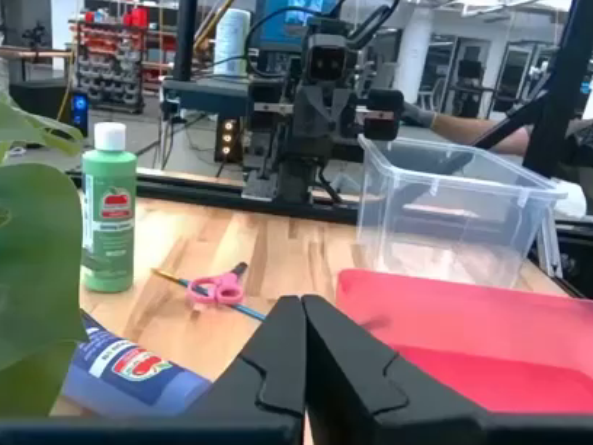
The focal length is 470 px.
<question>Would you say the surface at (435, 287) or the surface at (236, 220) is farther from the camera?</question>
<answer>surface at (236, 220)</answer>
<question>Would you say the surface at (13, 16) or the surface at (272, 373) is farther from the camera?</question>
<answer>surface at (13, 16)</answer>
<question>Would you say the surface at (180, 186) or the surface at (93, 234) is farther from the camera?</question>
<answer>surface at (180, 186)</answer>
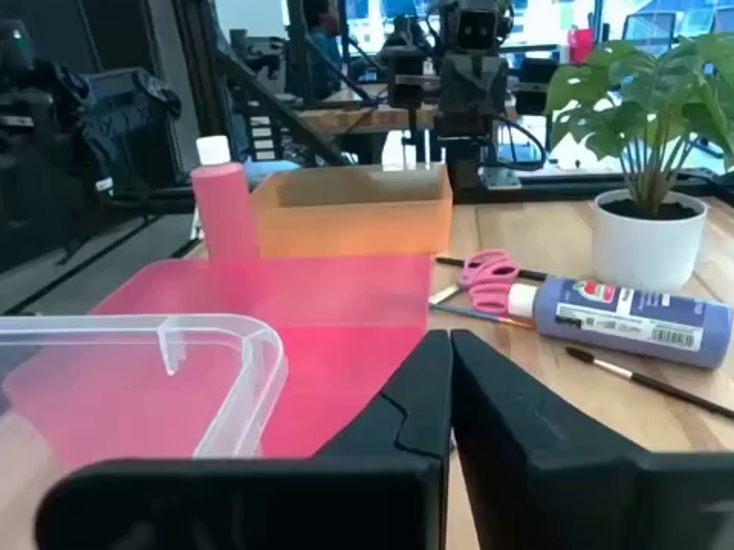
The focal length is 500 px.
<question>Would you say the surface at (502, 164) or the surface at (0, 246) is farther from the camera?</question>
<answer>surface at (0, 246)</answer>
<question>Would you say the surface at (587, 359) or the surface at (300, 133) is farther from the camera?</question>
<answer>surface at (300, 133)</answer>
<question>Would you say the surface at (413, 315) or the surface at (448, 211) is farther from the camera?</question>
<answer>surface at (448, 211)</answer>
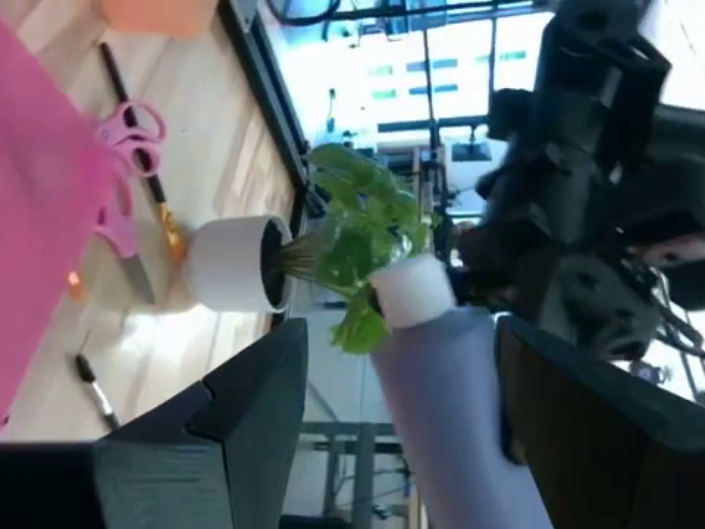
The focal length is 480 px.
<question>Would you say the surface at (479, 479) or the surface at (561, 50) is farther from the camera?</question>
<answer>surface at (561, 50)</answer>
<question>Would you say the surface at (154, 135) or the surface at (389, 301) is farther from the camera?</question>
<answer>surface at (154, 135)</answer>
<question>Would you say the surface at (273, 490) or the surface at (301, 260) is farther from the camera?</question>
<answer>surface at (301, 260)</answer>
